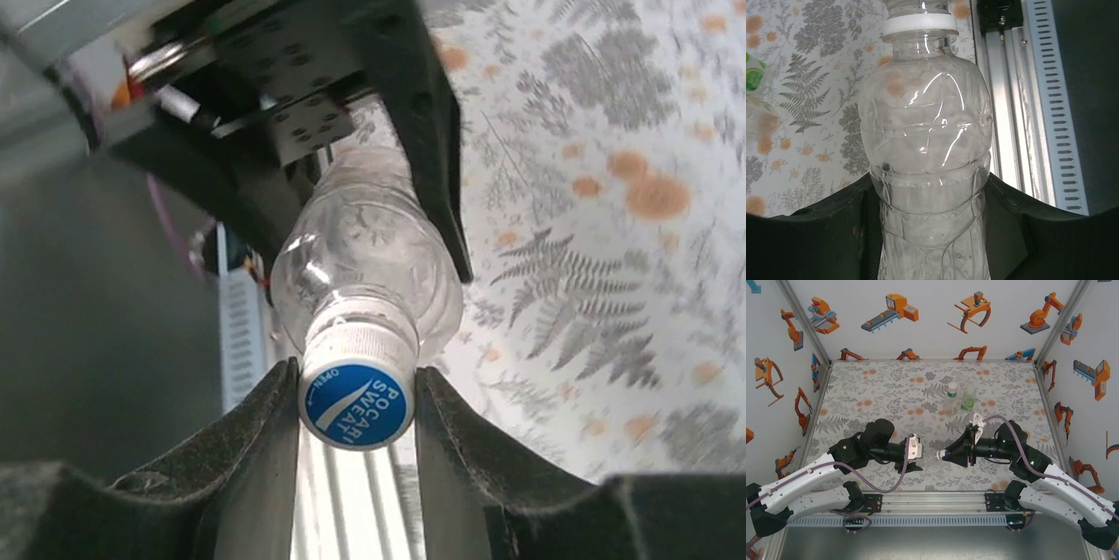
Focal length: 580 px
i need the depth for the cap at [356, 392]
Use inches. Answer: 5.3 in.
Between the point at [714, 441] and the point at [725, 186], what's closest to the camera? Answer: The point at [714, 441], it seems.
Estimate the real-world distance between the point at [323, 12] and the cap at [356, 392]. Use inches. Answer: approx 4.3 in
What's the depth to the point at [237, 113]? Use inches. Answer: I'd say 8.6 in.
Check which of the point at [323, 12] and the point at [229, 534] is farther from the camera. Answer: The point at [323, 12], I'd say.
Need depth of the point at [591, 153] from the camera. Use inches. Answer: It's 20.2 in away.
